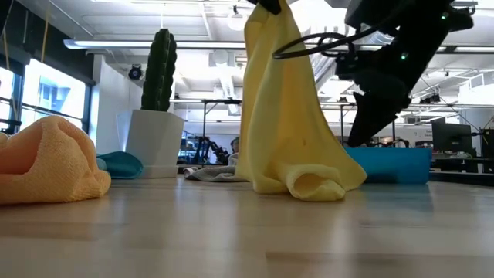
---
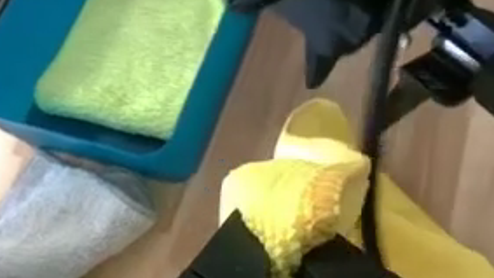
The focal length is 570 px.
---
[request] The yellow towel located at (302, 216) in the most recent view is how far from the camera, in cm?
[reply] 8.6 centimetres
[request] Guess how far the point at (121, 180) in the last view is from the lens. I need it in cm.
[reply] 39.0 centimetres
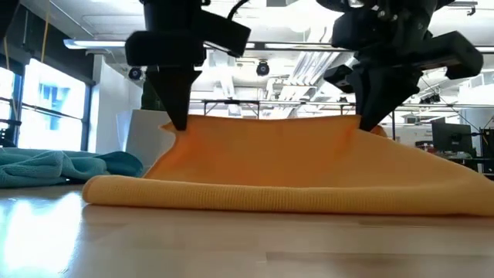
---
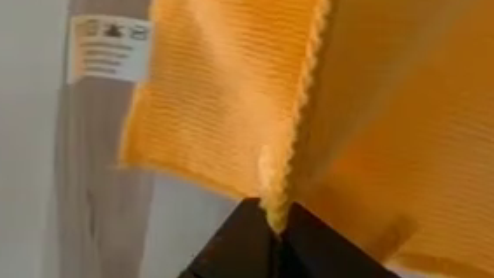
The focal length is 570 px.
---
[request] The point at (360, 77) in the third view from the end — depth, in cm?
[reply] 40.5 centimetres
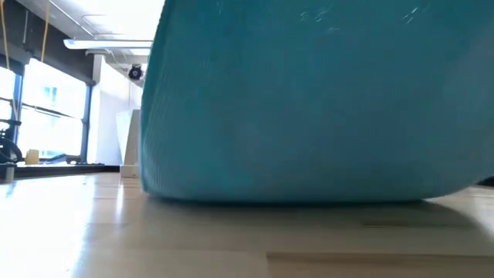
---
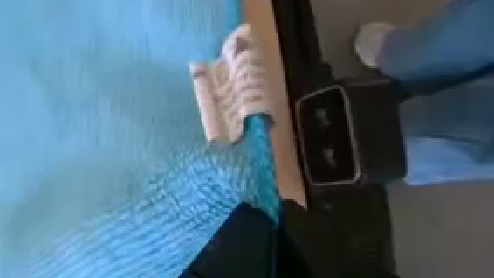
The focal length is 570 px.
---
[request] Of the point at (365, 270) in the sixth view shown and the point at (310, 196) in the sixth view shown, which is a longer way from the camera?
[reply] the point at (310, 196) in the sixth view shown
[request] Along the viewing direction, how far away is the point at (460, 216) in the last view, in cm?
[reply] 115.8 centimetres
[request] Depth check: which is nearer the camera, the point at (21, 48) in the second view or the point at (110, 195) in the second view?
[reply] the point at (110, 195) in the second view
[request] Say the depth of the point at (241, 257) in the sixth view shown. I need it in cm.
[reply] 7.9 centimetres
